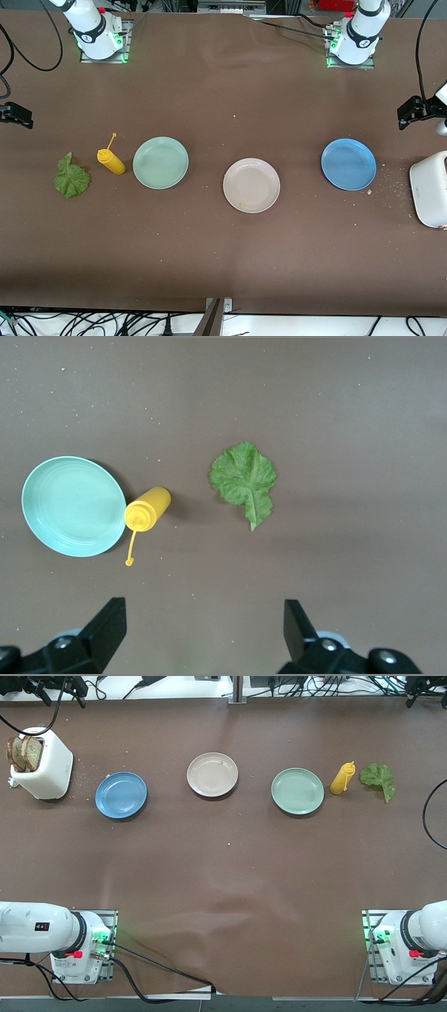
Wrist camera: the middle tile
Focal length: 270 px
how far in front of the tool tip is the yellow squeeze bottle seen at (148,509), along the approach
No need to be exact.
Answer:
9 inches
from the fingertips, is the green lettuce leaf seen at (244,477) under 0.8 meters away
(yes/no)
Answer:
yes
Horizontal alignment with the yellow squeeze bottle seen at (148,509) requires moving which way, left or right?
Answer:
left
